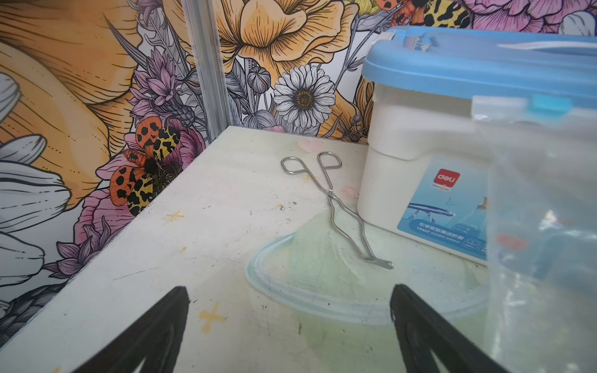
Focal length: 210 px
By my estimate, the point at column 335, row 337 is 17.7 cm from the camera.
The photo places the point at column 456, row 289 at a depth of 20.9 cm.
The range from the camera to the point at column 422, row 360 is 7.9 cm.
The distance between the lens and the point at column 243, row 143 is 42.4 cm.
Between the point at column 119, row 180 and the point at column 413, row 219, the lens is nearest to the point at column 413, row 219.
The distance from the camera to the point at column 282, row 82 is 41.5 cm.
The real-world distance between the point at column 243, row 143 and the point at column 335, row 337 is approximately 34.2 cm.
